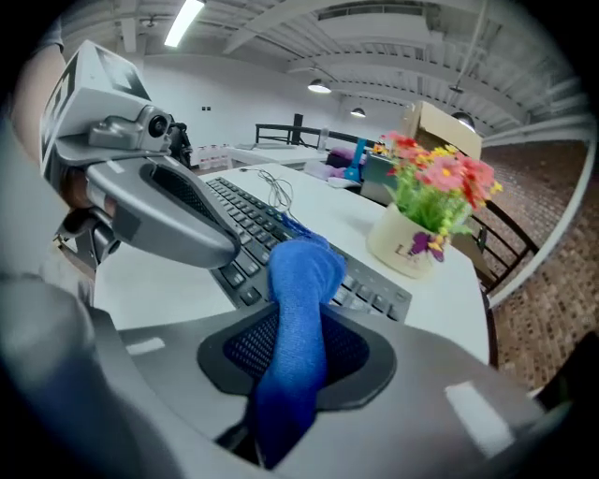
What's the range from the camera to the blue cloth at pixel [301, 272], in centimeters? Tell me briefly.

It's about 10.6 cm away.

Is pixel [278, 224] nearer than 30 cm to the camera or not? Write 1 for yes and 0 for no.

1

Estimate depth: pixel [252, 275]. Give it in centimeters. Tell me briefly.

About 13.7 cm.

